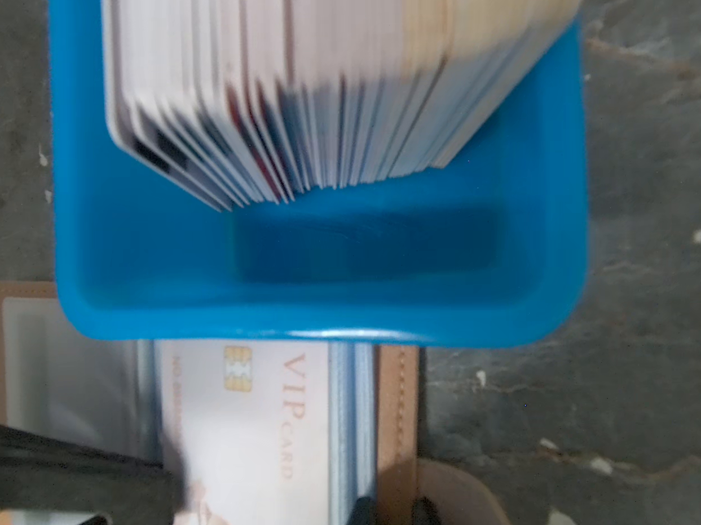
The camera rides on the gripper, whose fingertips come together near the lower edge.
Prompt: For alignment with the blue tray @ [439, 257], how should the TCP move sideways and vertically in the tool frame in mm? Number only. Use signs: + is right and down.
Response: [9, -54]

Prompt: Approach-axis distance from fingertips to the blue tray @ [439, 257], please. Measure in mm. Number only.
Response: 26

